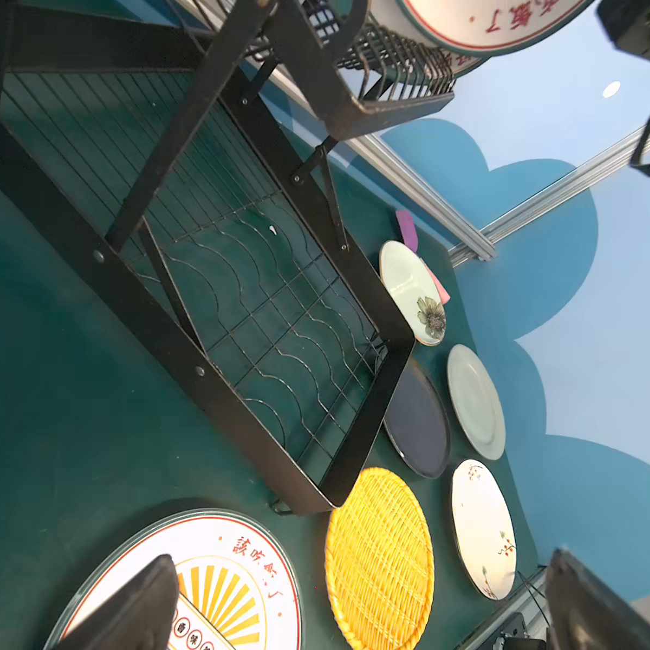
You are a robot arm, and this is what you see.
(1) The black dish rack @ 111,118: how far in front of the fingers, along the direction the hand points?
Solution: 33.4 centimetres from the fingertips.
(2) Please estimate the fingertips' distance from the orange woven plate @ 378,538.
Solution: Distance is 35.3 centimetres.
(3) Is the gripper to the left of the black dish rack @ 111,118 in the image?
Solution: no
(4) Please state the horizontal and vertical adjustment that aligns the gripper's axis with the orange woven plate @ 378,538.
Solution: Move 2.3 centimetres to the right and 26.9 centimetres down.
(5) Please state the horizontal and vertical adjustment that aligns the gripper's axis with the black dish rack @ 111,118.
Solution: To center the black dish rack @ 111,118 on the tool axis, the gripper moves 22.4 centimetres to the left and 12.3 centimetres up.
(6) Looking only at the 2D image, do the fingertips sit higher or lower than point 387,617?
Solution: In the 2D image, the fingertips appear higher than point 387,617.
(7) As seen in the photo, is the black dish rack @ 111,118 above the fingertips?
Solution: Yes.
